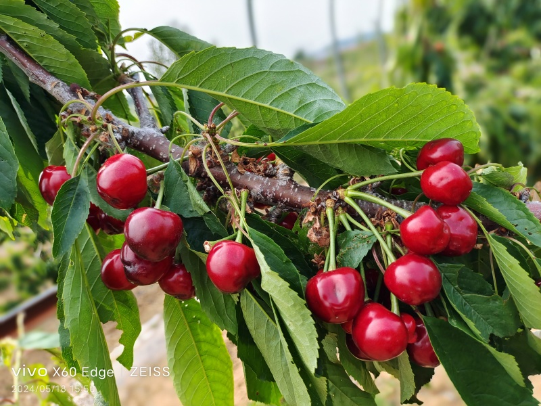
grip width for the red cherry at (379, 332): 2 cm
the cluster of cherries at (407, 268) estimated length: 9 cm
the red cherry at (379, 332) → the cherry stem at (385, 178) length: 7 cm
